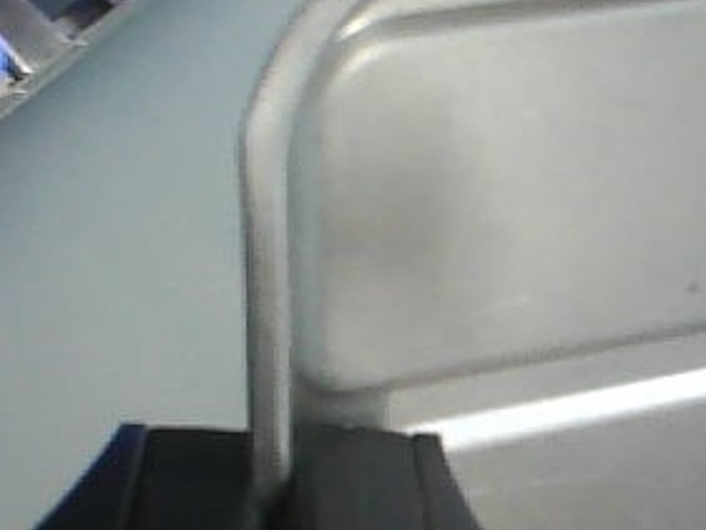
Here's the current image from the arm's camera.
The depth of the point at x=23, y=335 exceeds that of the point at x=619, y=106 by 738 mm.
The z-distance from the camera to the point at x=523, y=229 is 165 mm.
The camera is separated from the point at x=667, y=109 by 165 mm.
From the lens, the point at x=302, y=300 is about 143 mm away.
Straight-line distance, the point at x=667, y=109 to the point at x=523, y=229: 24 mm.
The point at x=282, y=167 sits 125 mm from the camera.
